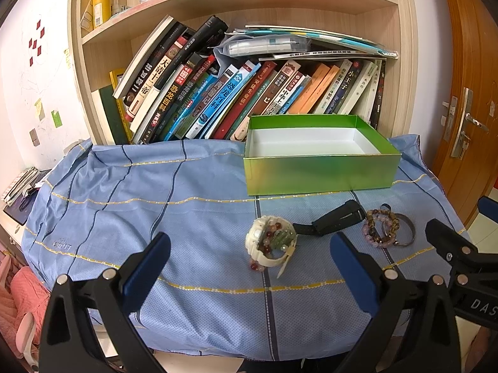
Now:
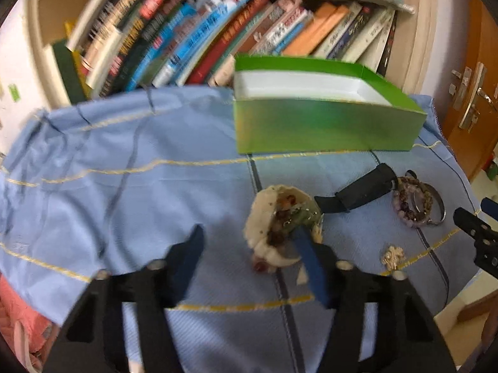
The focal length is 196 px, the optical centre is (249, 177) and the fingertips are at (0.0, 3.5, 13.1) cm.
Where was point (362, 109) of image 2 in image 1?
[345, 159]
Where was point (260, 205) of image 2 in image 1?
[254, 227]
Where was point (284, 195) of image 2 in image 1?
[273, 222]
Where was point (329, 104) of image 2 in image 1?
[317, 158]
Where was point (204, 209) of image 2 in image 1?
[222, 230]
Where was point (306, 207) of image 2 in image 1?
[285, 230]
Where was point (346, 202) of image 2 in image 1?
[318, 228]
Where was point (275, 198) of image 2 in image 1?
[265, 223]
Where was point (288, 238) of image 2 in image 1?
[272, 248]
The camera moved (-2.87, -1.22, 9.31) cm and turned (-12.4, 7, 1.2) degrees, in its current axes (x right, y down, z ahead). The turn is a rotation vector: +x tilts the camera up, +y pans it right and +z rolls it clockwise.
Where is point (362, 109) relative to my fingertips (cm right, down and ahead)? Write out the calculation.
Match in image 1: (345, 159)
Lens distortion: too large to triangulate
Depth by eye ≈ 18.4 cm
Right of the camera ≈ 12.7 cm
Down from the camera ≈ -7.7 cm
From the fingertips = (right, down, depth) - fingertips = (12.7, -7.7, 18.4) - (0.0, 3.5, 13.1) = (12.7, -11.2, 5.3) cm
Between the fingers? no
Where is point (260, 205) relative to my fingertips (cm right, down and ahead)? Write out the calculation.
Match in image 1: (254, 227)
Lens distortion: small
Corrected for the turn = (254, 227) rotated by (12.4, -7, -1.2) degrees = (231, 184)
Disparity in x = 231 - 260 = -29 px
Pixels from centre = 231 - 249 = -18 px
Depth = (focal length × move right - pixels from centre × move ahead) / disparity = (196 × (-2.87) - (-18) × 9.31) / (-29) = (-562.52 - (-167.58)) / (-29) = -394.94 / (-29) = 13.6 cm
Right of the camera = (x - centre x) × depth / focal length = (260 - 249) × 13.6 / 196 = 0.8 cm
Down from the camera = (y - centre y) × depth / focal length = (205 - 177) × 13.6 / 196 = 1.9 cm
From the fingertips = (right, down, depth) - fingertips = (0.8, 1.9, 13.6) - (0.0, 3.5, 13.1) = (0.8, -1.6, 0.5) cm
Between the fingers? maybe
